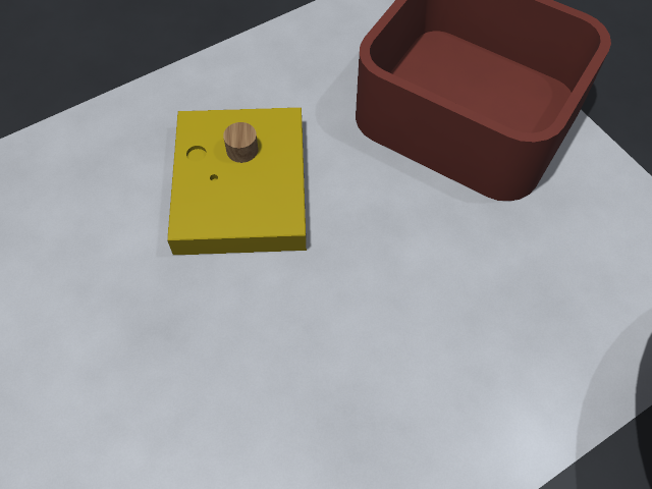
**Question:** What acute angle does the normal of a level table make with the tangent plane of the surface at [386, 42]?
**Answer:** 0°

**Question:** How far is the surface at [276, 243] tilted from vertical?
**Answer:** 0°

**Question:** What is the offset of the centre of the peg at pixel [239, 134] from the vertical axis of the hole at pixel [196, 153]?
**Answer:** 1 inch

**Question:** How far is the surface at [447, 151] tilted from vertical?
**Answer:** 0°

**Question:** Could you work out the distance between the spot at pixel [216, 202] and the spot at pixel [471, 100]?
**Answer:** 7 inches

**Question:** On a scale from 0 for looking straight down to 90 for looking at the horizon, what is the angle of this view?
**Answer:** 30°

